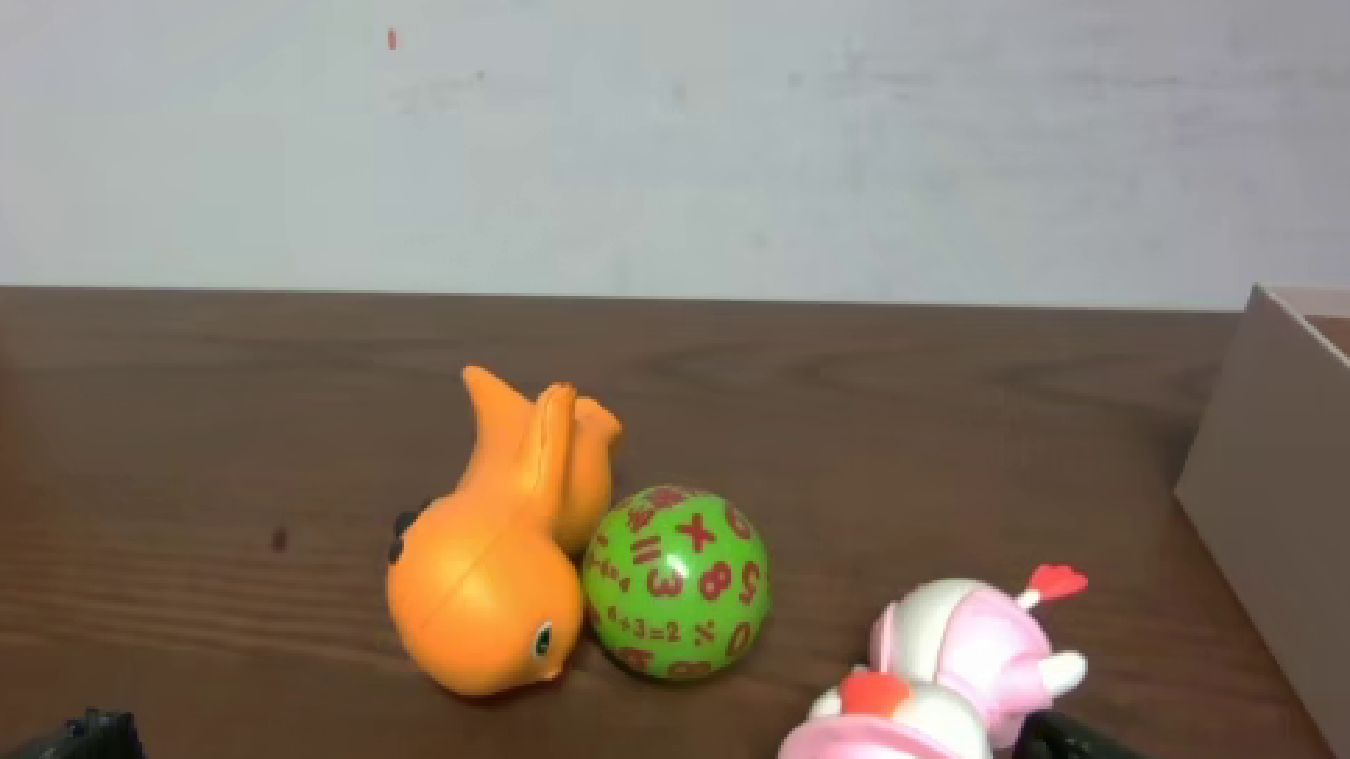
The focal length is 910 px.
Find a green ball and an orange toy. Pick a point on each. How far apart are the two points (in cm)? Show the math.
Green ball: pixel (673, 559), depth ≈ 29.6 cm
Orange toy: pixel (481, 581), depth ≈ 29.5 cm
Difference across the image ≈ 6.3 cm
Depth difference = 29.6 − 29.5 = 0.1 cm
Straight-line distance = √(difference across the image² + depth difference²) = √(6.3² + 0.1²) = 6.3 cm
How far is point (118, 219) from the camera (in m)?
0.668
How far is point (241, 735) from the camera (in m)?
0.314
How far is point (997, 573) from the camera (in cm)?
37.3
